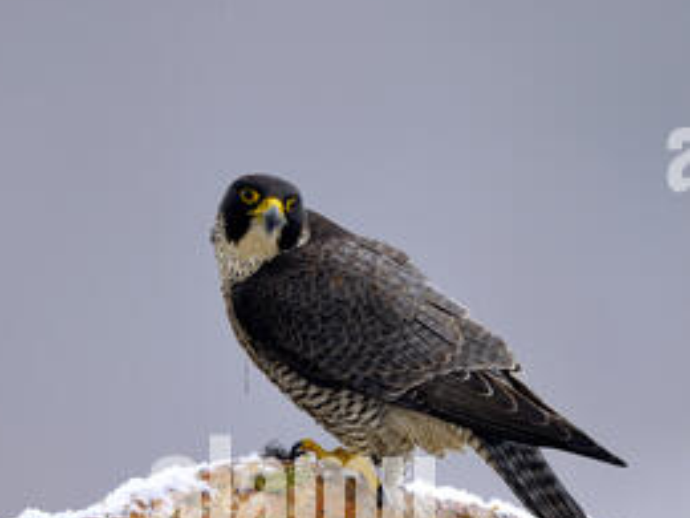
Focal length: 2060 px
To pick up the peregrine falcon, how wide is it across?
a: 0.2ft b: 0.3ft c: 0.5ft d: 0.8ft
Answer: c
